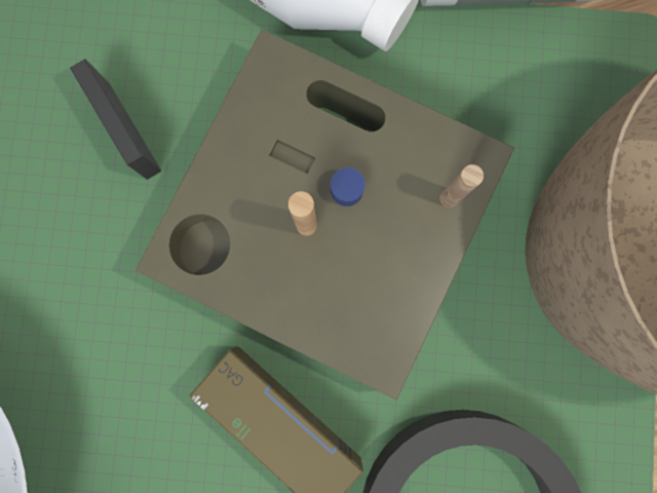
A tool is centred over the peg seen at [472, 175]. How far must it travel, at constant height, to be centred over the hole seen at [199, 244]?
roughly 11.2 centimetres
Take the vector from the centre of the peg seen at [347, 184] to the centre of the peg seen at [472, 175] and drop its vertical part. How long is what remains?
roughly 4.5 centimetres
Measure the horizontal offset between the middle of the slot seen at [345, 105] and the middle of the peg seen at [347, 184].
roughly 3.9 centimetres
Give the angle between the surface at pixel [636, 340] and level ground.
roughly 90 degrees
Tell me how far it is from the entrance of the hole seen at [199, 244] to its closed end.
roughly 2.0 centimetres
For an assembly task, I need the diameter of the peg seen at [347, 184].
roughly 1.5 centimetres
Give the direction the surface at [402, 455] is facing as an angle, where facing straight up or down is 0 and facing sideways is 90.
roughly 0 degrees
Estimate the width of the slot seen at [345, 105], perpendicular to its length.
roughly 1.3 centimetres
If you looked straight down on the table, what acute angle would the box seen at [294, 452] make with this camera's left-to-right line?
roughly 41 degrees
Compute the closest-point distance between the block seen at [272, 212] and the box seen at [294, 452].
roughly 1.3 centimetres
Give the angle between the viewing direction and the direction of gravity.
roughly 6 degrees
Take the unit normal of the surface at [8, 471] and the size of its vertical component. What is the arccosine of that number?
roughly 41 degrees
